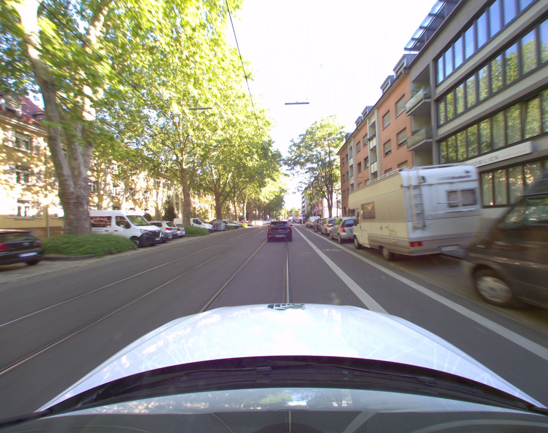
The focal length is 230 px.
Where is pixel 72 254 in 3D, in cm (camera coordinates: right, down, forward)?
(-909, 169, 1068)

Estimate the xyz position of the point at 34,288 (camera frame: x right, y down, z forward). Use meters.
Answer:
(-6.07, 1.81, 6.06)

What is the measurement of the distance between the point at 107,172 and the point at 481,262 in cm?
3634

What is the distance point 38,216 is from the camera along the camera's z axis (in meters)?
21.8

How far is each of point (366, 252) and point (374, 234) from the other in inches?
61.8

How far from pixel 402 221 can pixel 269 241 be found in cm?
951

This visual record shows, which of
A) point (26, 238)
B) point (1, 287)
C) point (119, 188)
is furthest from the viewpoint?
point (119, 188)

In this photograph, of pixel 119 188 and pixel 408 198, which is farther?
pixel 119 188

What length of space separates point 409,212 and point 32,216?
2966cm

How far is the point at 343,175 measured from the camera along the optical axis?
4120 cm

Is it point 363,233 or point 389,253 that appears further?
point 363,233

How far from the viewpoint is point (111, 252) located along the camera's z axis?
11.9m

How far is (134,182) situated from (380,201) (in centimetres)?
3714

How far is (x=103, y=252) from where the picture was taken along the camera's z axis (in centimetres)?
1143

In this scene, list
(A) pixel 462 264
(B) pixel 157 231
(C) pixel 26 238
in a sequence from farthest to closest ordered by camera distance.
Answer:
(B) pixel 157 231
(C) pixel 26 238
(A) pixel 462 264

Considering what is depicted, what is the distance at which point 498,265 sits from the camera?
144 inches

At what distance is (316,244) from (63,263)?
11.6 meters

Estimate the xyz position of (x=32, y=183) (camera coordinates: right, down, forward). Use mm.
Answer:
(-21656, -2892, 21465)

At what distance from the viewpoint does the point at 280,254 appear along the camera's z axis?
963cm

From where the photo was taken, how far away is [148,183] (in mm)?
38835

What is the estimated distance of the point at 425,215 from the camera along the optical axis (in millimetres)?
6327

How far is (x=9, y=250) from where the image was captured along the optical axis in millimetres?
8259

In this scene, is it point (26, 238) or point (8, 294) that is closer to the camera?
point (8, 294)
